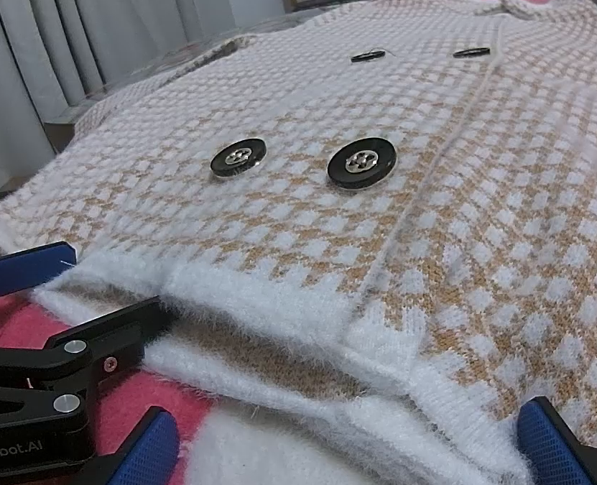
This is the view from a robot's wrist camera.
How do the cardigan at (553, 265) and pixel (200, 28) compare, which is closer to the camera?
The cardigan at (553, 265)

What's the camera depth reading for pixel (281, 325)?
12.3 cm

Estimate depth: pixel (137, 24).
182.7 cm

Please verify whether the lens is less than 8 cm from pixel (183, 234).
Nope

